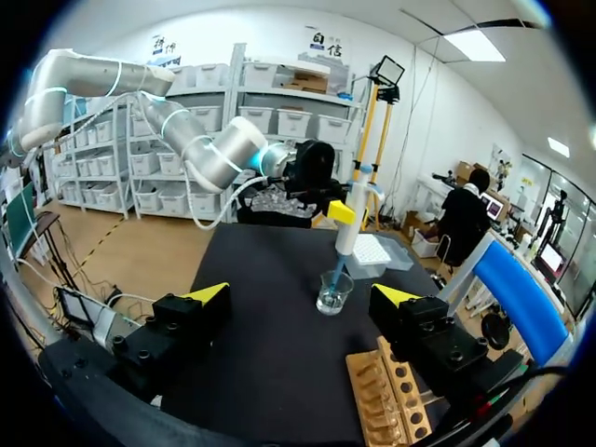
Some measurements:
**Question:** How much distance lies between the point at (278, 128) and the point at (160, 161), point to point (centimetres)?
**Answer:** 119 centimeters

**Question:** So how far away from us is the point at (224, 196) in this picture (centimetres)?
**Answer:** 178 centimeters

**Question:** How far from the point at (359, 74) is the point at (155, 225) (centimetres)?
**Answer:** 285 centimeters

**Question:** Which object lies further away from the lens, the point at (359, 74) or the point at (160, 161)?
**Answer:** The point at (359, 74)

**Question:** The point at (353, 382) is how far from the camera (centimetres)?
**Answer:** 24 centimeters

**Question:** Quick one: depth of the point at (278, 128) (centimetres)?
**Answer:** 154 centimeters

**Question:** What's the distance from my viewpoint to the point at (155, 225) (centimetres)?
**Answer:** 171 centimeters

**Question:** Depth reading at the point at (199, 95) (centimetres)?
**Answer:** 161 centimeters

